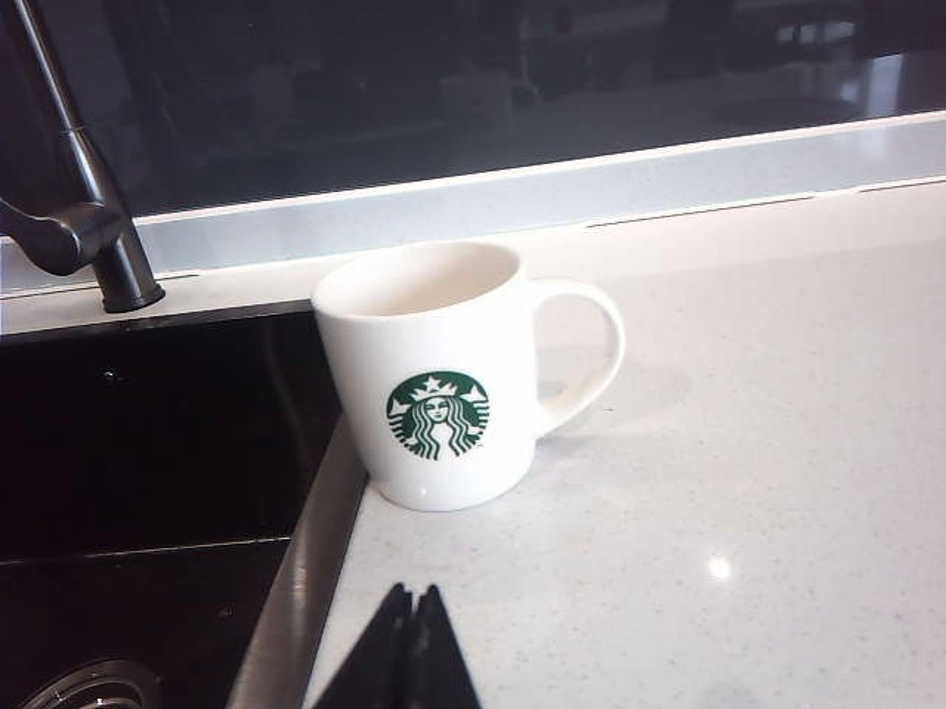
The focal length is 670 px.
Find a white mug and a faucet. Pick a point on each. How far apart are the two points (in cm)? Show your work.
White mug: pixel (424, 324), depth ≈ 23.4 cm
Faucet: pixel (93, 232), depth ≈ 50.7 cm
Gap in the image plane ≈ 28.3 cm
Depth gap = 50.7 − 23.4 = 27.3 cm
Distance = √(gap in the image plane² + depth gap²) = √(28.3² + 27.3²) = 39.3 cm
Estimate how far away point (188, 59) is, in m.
0.558
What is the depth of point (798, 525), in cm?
24.3
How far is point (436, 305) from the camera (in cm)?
30.6
